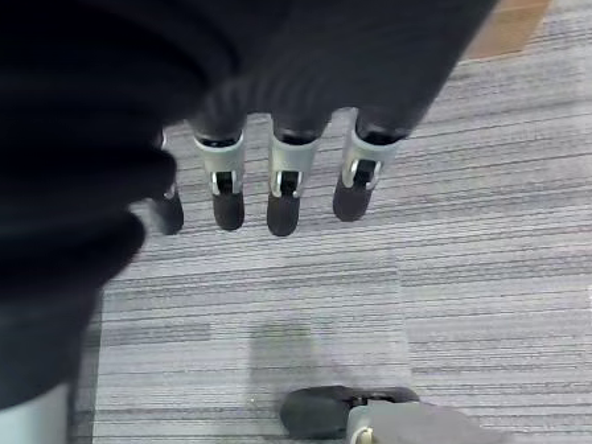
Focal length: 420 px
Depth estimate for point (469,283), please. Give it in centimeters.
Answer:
Roughly 57.9 cm.
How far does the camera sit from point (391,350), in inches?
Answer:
Roughly 22.3 in.
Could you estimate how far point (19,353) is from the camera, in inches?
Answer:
Roughly 2.0 in.
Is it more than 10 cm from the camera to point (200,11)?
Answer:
No.
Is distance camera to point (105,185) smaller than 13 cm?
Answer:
Yes.
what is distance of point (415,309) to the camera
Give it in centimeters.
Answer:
Roughly 57.6 cm.
